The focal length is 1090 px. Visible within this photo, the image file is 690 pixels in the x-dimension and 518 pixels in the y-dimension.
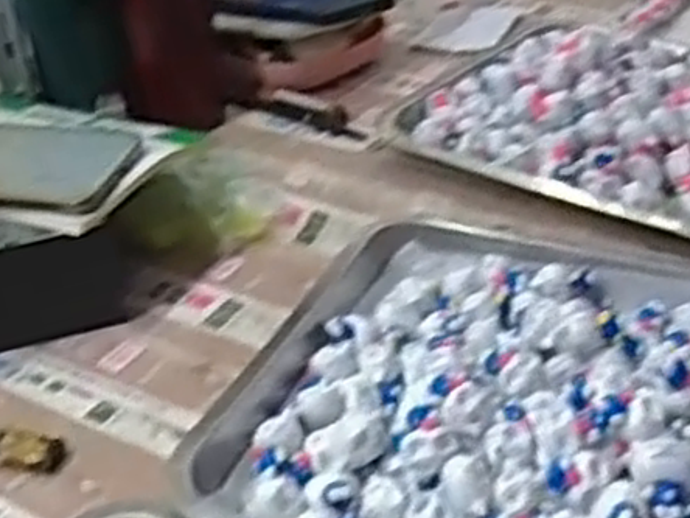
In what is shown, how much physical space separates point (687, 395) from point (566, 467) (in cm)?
6.5

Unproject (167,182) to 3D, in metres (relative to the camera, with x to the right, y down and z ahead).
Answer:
(-0.115, -0.049, 0.709)

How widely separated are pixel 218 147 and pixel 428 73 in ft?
0.60

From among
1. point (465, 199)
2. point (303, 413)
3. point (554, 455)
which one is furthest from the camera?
point (465, 199)

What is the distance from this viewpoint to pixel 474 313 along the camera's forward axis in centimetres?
59.4

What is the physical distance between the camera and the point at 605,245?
2.039 ft

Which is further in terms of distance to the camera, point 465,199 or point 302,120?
point 302,120

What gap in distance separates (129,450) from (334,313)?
5.12 inches

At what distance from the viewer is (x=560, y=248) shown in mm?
612

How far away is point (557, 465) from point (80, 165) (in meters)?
0.34

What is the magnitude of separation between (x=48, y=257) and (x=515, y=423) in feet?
0.97

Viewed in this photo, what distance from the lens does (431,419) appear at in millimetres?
487

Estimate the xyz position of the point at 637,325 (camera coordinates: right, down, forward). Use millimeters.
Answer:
(154, 35, 567)

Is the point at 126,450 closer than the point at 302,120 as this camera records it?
Yes

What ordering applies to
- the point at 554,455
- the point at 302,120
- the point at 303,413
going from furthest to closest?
the point at 302,120, the point at 303,413, the point at 554,455

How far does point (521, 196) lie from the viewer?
0.67 m

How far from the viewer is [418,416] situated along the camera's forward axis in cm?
49.3

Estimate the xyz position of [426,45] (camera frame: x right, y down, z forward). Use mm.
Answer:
(67, -174, 887)

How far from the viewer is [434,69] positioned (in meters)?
0.85

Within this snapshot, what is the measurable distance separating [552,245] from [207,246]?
21.8 centimetres

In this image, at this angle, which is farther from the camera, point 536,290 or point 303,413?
point 536,290

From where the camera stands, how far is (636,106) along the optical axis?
68.7cm

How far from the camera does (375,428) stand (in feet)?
1.64
